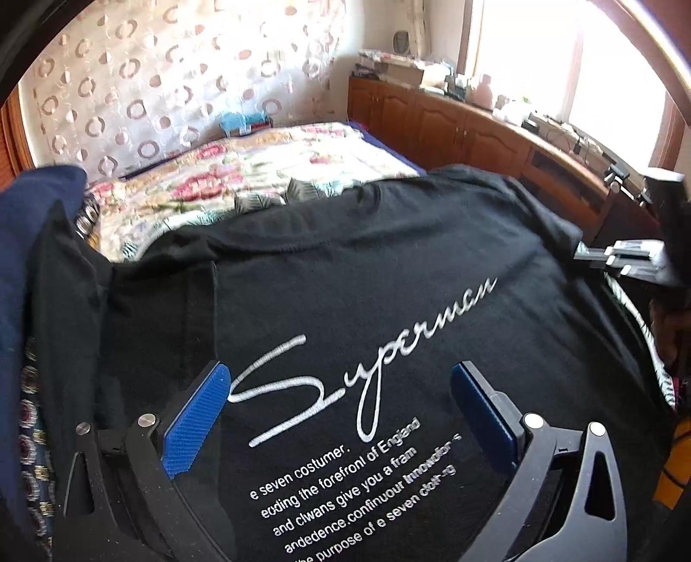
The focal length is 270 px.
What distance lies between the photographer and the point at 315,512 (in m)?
0.088

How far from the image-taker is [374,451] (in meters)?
0.108

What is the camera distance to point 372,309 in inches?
6.30

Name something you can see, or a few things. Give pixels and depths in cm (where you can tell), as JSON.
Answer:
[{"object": "dark blue garment", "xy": [26, 242]}, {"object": "black T-shirt", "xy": [367, 268], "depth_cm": 18.0}]

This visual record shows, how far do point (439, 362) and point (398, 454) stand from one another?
0.188ft

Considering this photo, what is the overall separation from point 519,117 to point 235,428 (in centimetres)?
159.3

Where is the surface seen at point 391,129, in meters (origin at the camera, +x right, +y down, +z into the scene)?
(0.340, -1.040, 1.469)

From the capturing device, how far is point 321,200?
0.229 m

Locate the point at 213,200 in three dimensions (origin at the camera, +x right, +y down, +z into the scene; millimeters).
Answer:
(-353, -258, 669)

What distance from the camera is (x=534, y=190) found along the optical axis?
90.2cm

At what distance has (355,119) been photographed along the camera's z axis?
170.4 centimetres

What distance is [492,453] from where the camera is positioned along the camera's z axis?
64 mm

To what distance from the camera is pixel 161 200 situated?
0.695 meters

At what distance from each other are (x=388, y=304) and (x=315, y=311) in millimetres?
45

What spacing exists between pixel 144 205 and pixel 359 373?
905 mm

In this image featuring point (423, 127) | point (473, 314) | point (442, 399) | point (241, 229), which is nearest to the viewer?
point (442, 399)

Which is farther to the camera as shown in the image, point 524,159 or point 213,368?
point 524,159

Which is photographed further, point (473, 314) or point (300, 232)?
point (300, 232)
